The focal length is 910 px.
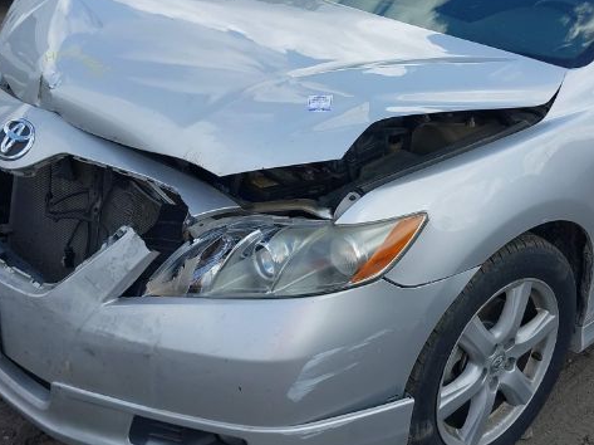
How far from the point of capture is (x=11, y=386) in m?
2.41

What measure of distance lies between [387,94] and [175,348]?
0.82 meters

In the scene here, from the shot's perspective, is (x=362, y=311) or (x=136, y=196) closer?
(x=362, y=311)

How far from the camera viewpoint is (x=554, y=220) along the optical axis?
8.17 ft

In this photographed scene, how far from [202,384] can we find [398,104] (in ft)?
2.70

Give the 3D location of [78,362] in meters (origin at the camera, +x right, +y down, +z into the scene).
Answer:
(-0.51, 0.33, 2.20)

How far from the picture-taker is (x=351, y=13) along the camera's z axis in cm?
308

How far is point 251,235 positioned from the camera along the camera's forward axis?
217 centimetres

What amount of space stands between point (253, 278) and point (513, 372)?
0.94m

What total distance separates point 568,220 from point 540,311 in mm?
309

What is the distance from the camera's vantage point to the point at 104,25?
2.72 metres

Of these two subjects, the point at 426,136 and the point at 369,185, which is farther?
the point at 426,136

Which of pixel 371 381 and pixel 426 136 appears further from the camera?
pixel 426 136

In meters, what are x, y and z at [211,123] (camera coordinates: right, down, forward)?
(-0.21, -0.24, 2.24)

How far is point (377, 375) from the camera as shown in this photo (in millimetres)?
2144

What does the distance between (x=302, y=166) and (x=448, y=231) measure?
0.47 m

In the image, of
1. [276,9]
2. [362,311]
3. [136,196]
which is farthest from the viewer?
[276,9]

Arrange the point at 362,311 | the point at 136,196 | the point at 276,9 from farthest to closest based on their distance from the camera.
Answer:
the point at 276,9
the point at 136,196
the point at 362,311

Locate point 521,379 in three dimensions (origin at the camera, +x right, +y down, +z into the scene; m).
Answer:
(0.66, 0.46, 2.66)

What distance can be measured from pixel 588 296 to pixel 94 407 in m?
1.52

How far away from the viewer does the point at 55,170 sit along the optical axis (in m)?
2.63

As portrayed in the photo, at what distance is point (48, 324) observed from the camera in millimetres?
2243

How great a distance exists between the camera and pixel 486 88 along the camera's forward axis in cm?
243
